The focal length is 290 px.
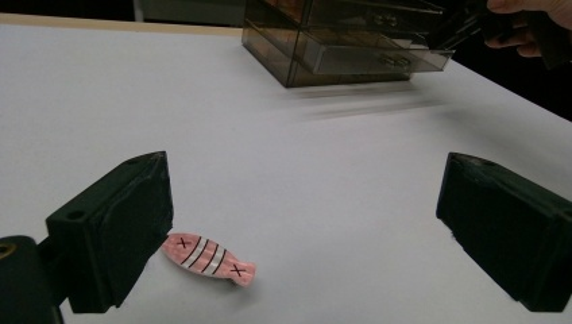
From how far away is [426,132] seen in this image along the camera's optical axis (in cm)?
34.3

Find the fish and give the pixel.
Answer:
(209, 255)

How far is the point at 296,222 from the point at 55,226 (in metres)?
0.151

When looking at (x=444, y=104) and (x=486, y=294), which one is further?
(x=444, y=104)

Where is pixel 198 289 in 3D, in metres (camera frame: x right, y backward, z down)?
(-0.044, -0.149, 0.066)

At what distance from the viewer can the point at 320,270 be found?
0.173 meters

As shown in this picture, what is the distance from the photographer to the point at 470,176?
83 mm

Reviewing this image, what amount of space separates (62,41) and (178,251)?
0.298 meters

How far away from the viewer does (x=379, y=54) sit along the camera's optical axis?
37.5cm

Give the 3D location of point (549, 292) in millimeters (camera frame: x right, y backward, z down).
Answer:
(59, -64, 29)

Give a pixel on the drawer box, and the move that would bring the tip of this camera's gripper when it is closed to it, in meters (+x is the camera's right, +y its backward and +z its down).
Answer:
(337, 41), offset (0.051, -0.226, -0.146)

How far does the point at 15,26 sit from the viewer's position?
31.4 centimetres

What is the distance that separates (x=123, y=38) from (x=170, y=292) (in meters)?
0.329

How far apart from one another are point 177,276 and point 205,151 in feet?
0.337

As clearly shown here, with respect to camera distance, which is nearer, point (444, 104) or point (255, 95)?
point (255, 95)

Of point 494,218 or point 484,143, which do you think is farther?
point 484,143

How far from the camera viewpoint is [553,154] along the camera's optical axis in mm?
381

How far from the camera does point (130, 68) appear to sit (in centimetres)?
30.2

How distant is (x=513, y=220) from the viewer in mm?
70
